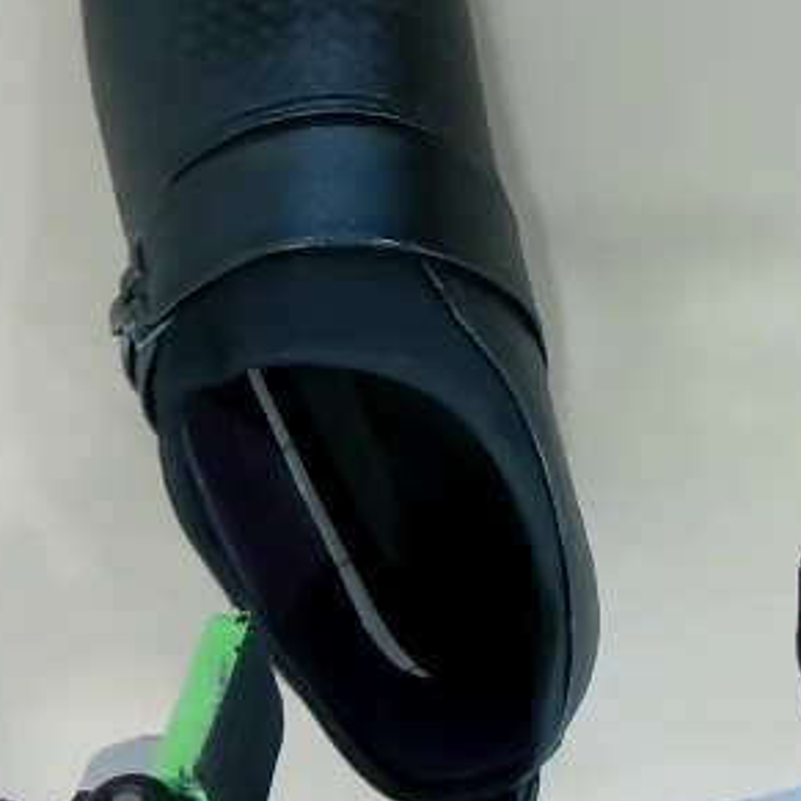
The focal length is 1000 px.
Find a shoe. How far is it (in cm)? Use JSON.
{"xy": [331, 339], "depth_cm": 14.4}
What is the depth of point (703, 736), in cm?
28.7
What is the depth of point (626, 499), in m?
0.266
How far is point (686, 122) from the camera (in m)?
0.242
